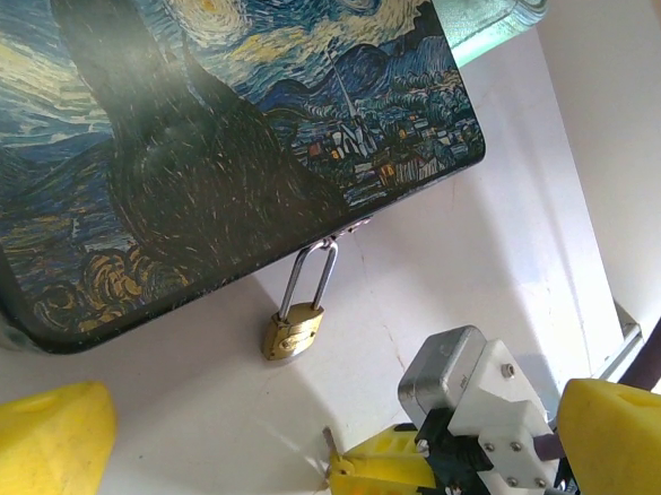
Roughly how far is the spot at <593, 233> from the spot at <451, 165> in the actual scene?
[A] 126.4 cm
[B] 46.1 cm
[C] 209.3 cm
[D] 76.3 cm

B

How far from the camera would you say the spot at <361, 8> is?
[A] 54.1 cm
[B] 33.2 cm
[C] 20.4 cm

C

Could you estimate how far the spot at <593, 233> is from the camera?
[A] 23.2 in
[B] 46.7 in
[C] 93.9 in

A

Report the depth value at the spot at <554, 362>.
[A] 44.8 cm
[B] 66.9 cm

A

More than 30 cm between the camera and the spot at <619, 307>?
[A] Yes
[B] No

A

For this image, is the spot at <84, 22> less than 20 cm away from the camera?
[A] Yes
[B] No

A

